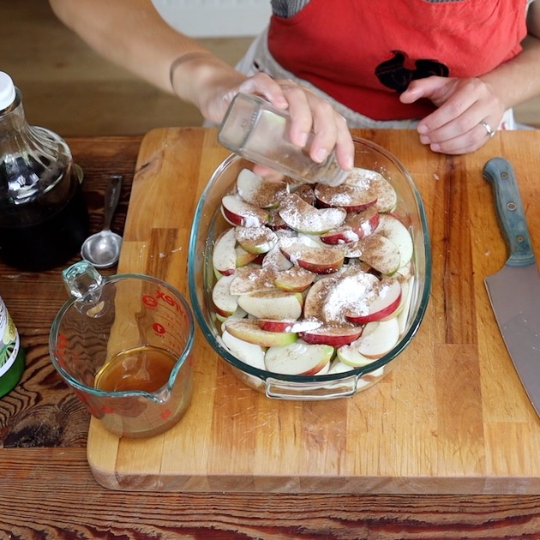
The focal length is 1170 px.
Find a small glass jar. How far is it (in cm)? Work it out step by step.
Position in the image: (273, 141)
Edge pixels: (225, 111), (339, 184)
Span in the image = √((339 − 225)² + (184 − 111)²) = 135 px
Physical span ≈ 11.1 cm
Distance from the camera = focal length × physical span ÷ span in the image = 1170 × 11.1 ÷ 135 = 96.2 cm
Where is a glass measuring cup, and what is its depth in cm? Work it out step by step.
Position in the image: (124, 350)
Edge pixels: (85, 261), (159, 432)
Span in the image = √((159 − 85)² + (432 − 261)²) = 186 px
Physical span ≈ 15.4 cm
Distance from the camera = focal length × physical span ÷ span in the image = 1170 × 15.4 ÷ 186 = 96.9 cm
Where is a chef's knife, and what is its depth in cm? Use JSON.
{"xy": [527, 314], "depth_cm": 101.5}
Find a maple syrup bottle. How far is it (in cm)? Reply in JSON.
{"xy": [21, 180], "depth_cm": 101.1}
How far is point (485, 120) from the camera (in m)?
1.134
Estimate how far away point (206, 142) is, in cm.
115.0
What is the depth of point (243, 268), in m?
0.999
